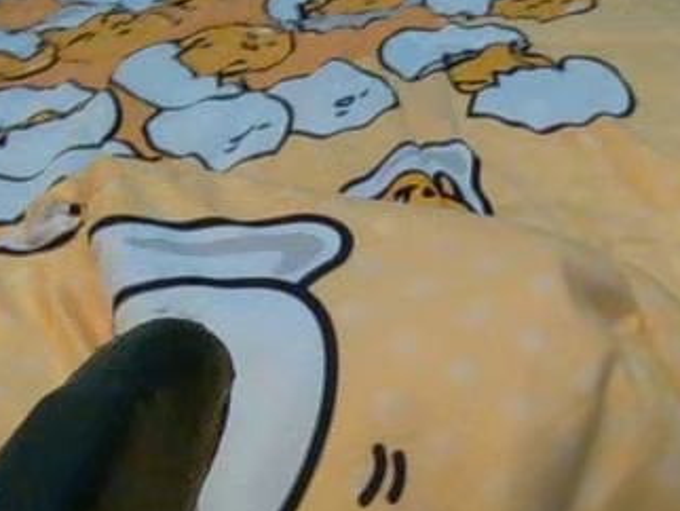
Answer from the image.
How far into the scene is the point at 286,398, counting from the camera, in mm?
319 millimetres.
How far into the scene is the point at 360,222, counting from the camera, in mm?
378 millimetres.
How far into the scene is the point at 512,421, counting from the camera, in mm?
305 millimetres.
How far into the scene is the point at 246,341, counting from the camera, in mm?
335 millimetres.
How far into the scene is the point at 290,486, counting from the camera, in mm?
301 millimetres.
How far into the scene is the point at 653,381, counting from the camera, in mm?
325 millimetres.
